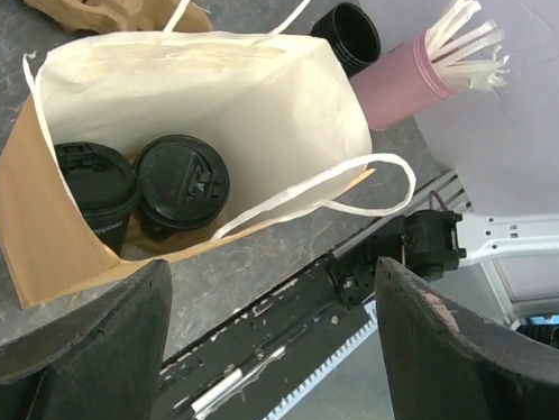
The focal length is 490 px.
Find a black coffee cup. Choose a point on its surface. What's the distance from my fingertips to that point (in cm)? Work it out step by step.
Where the fingertips would meet: at (270, 263), depth ≈ 14.9 cm
Black coffee cup: at (181, 172), depth ≈ 43.6 cm
Forward = object depth − fingertip depth = 43.6 − 14.9 = 28.7 cm
Right of the fingertips ≈ -8.4 cm
Down from the fingertips ≈ -4.6 cm
Straight-line distance = √(forward² + right² + down²) = √(28.7² + (-8.4)² + (-4.6)²) = 30.3 cm
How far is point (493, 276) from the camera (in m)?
0.915
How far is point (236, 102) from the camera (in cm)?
43.6
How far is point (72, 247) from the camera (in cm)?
27.1
